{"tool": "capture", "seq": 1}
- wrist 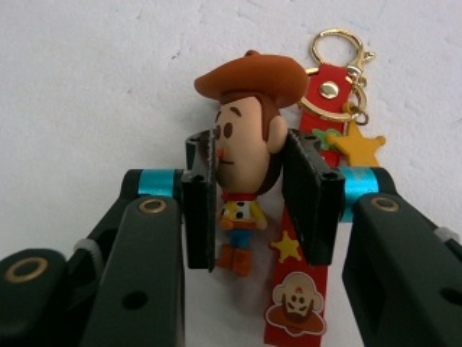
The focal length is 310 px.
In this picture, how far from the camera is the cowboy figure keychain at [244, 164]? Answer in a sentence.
It's about 9.7 cm away.
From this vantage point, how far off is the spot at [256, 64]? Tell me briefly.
Estimated at 9.4 cm.
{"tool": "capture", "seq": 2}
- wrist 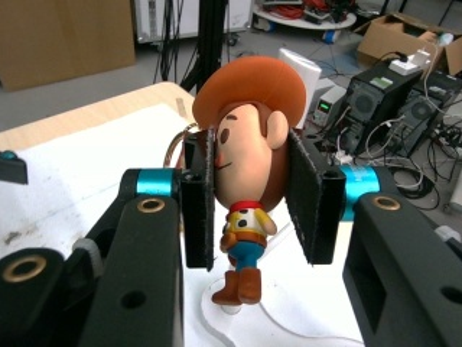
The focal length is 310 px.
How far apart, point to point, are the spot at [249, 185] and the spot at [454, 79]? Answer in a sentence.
They're about 180.1 cm apart.
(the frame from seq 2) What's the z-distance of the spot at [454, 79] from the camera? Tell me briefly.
Around 149.5 cm.
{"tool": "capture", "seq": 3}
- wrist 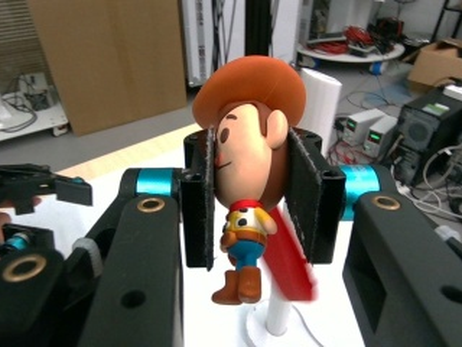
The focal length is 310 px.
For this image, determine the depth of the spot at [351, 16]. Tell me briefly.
Close to 269.1 cm.
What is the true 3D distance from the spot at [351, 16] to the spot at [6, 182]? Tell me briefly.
About 301.6 cm apart.
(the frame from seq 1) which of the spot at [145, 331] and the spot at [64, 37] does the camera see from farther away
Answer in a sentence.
The spot at [64, 37] is further.
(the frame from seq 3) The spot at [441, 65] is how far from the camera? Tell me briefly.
Maybe 205.8 cm.
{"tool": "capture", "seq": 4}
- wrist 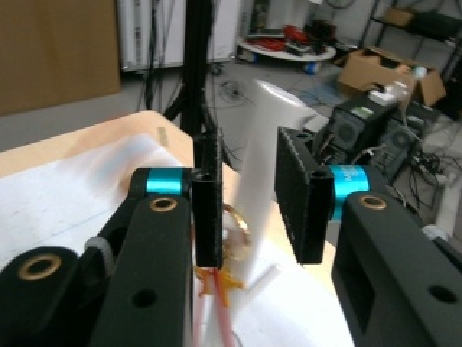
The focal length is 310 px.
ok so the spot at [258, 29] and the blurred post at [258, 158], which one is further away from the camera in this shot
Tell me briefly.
Farther: the spot at [258, 29]
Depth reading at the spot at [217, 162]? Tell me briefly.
Approximately 9.2 cm.
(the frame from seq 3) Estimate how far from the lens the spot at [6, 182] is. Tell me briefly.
Close to 30.2 cm.
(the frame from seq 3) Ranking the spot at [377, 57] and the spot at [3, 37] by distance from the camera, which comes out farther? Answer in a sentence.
The spot at [377, 57] is farther.
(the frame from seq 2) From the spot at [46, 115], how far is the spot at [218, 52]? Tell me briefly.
94.3 cm
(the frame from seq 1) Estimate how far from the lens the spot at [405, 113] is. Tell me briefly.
Estimated at 13.2 cm.
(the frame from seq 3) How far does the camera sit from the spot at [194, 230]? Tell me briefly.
Somewhere near 8.9 cm.
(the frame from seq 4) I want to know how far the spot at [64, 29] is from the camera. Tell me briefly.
Looks like 162.3 cm.
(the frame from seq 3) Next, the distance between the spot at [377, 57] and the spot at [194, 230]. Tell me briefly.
About 289.6 cm apart.
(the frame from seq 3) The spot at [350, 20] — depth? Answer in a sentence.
It's 271.6 cm away.
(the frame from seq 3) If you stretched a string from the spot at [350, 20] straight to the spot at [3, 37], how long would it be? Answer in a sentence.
That's roughly 260.1 cm.
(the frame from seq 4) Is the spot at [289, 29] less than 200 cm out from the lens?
Nope
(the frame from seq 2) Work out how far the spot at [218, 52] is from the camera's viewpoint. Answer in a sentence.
It's about 134.0 cm away.
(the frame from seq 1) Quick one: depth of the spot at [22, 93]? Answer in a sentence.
The spot at [22, 93] sits about 12.6 cm away.
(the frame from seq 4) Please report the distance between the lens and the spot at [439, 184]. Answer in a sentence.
I'd say 161.9 cm.
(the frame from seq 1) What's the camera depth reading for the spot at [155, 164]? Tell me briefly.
Maybe 11.9 cm.
